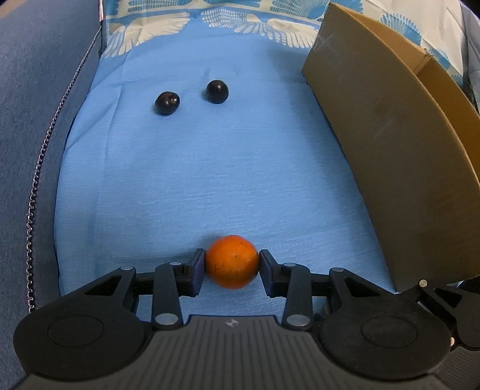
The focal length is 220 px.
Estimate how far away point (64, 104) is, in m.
0.19
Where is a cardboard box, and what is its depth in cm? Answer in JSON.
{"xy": [405, 126], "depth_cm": 14.9}
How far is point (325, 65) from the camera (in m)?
0.24
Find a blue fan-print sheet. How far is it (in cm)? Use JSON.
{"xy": [150, 187], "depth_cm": 19.0}
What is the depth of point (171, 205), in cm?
18.7
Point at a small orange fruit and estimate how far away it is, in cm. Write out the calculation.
Position in the image: (232, 260)
Endpoints: (213, 281), (251, 243)
Size in pixels = √((251 − 213)² + (281 − 243)²) = 54 px
Physical size ≈ 3.4 cm
Distance = focal length × physical size ÷ size in pixels = 220 × 3.4 ÷ 54 = 13.9 cm
